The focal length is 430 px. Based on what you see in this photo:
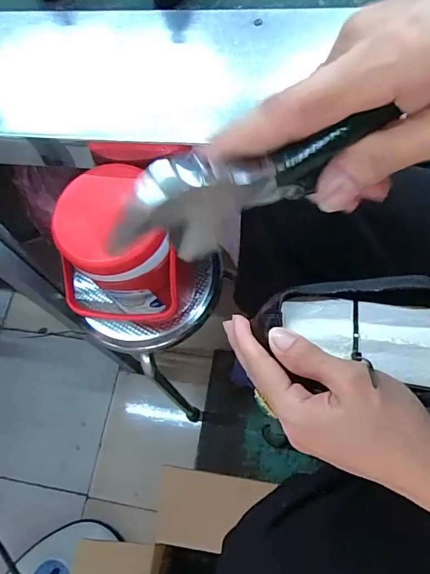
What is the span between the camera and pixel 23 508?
42.01 inches

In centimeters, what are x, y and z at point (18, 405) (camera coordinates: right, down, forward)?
(-50.7, 30.6, 110.8)

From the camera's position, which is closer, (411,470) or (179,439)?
(411,470)

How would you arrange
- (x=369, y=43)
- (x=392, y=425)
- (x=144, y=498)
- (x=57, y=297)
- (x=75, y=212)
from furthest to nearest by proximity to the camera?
(x=144, y=498) > (x=57, y=297) > (x=75, y=212) > (x=392, y=425) > (x=369, y=43)

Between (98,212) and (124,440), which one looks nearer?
(98,212)

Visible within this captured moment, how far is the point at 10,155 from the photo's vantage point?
2.083 feet

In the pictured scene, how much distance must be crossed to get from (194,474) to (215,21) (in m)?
0.75

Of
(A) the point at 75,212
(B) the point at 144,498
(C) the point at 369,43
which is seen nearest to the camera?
(C) the point at 369,43

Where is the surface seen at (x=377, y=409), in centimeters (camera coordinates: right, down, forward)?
(8.5, 6.4, 22.3)

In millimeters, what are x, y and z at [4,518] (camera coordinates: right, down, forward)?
(-513, 563, 1041)

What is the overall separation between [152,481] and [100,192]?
83.1 cm

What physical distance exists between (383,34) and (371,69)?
0.041 ft

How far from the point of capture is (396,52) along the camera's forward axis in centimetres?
14.6

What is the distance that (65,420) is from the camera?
114.1 cm

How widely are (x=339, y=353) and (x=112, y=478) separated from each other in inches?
39.40

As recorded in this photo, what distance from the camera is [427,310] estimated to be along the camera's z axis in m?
0.27

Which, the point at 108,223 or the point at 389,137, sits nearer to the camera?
the point at 389,137

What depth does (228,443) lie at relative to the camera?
3.575 feet

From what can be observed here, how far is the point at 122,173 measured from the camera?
546 mm

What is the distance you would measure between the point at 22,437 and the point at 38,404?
0.09 metres

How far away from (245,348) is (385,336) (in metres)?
0.09

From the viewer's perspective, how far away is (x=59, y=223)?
19.96 inches

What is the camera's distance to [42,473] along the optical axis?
111.9cm
